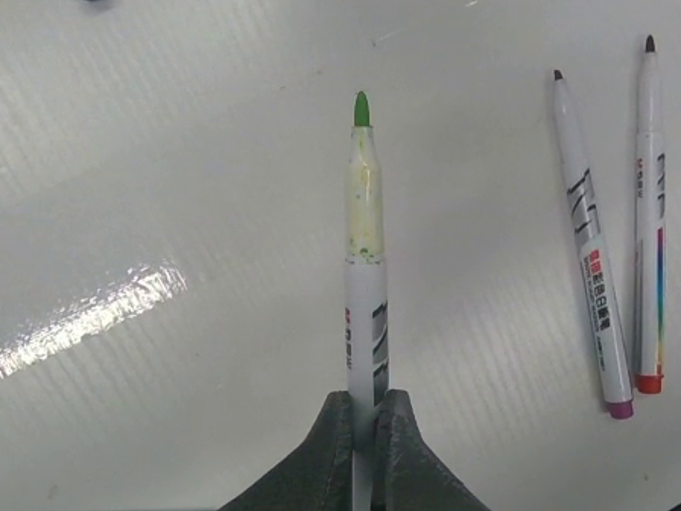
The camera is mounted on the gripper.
(1) From the camera, how far is the surface at (274, 488) (cm)? Round it. Leave out the unit.
Solution: 9
(2) What's the range from the camera to the surface at (630, 428) (cm)? Round it. Leave out the unit.
Solution: 22
(3) For this image, determine the depth of the surface at (178, 440). (Unit: cm) Round it. Leave out the unit.
Solution: 20
(4) How far back from the lens is the surface at (58, 90) (cm)? Round it. Leave out the unit.
Solution: 20
